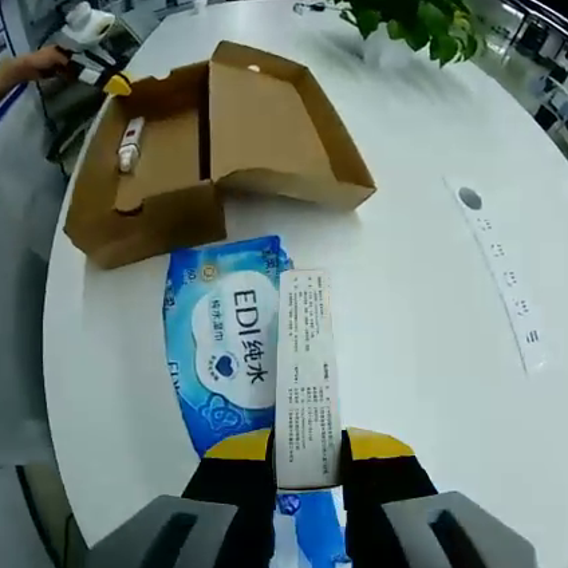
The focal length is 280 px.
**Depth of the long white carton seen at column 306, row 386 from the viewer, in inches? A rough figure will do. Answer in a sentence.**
The long white carton seen at column 306, row 386 has a depth from the camera of 5 inches.

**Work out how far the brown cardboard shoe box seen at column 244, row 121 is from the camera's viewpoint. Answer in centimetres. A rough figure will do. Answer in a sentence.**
The distance between the lens and the brown cardboard shoe box seen at column 244, row 121 is 25 centimetres.

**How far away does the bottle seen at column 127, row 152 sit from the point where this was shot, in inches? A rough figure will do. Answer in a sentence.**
Seen from the camera, the bottle seen at column 127, row 152 lies at a depth of 11 inches.

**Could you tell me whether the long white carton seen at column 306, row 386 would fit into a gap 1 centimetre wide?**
no

